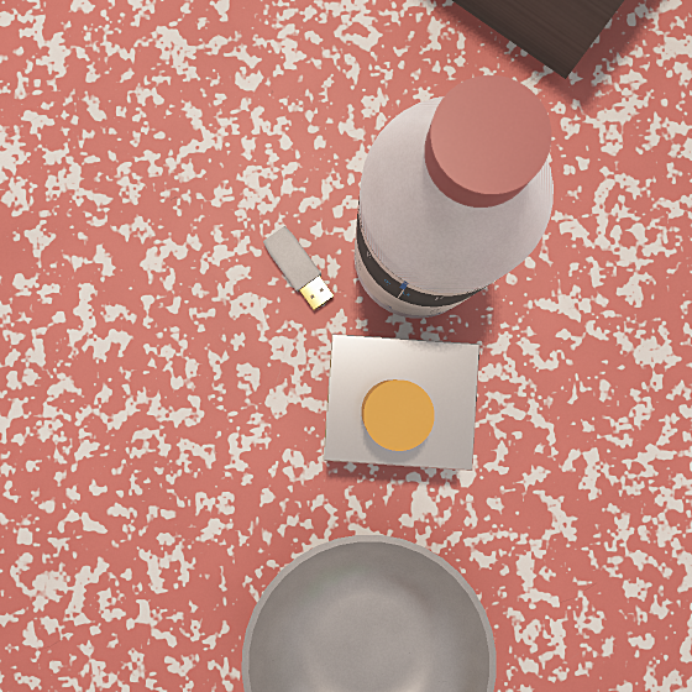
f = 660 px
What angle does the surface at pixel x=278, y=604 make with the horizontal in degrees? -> 52
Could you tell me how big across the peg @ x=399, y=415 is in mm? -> 26
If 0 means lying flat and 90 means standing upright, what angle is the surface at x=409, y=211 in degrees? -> 61
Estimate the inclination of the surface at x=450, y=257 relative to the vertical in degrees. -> 29
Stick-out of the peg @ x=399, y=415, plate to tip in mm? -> 29
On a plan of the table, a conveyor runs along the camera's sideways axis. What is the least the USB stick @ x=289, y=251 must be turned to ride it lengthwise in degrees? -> 54
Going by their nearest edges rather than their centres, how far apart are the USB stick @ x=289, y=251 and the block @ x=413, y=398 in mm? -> 17
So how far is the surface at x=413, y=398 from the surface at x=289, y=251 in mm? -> 109
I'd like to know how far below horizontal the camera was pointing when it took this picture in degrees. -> 87
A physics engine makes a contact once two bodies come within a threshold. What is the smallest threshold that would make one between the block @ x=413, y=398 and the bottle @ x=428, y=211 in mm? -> 13
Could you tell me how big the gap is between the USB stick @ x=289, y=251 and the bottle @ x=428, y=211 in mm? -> 15
